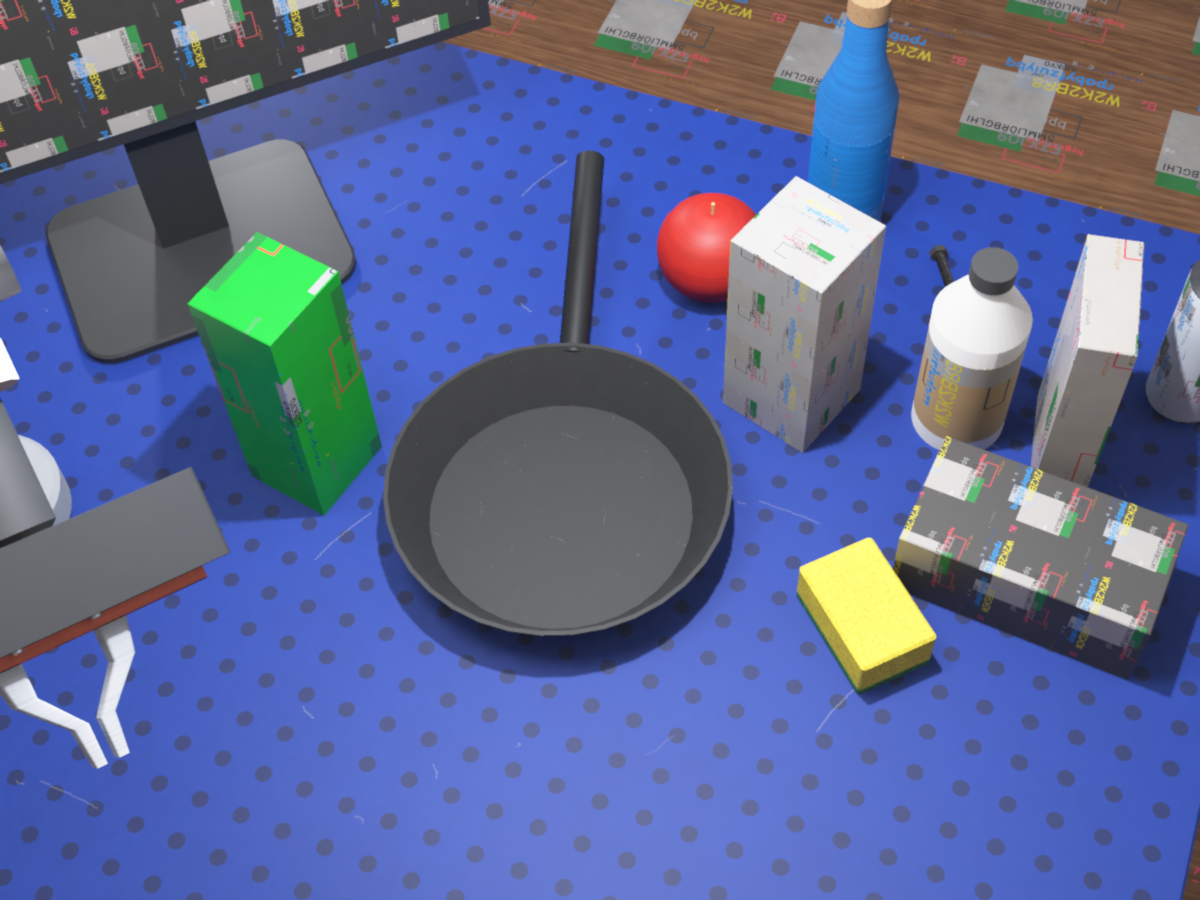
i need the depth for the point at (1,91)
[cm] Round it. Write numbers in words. One hundred thirteen centimetres
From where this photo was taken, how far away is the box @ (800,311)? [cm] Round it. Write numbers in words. One hundred eight centimetres
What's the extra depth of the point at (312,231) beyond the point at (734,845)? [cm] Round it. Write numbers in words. Twenty-nine centimetres
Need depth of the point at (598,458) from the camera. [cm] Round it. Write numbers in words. One hundred twenty centimetres
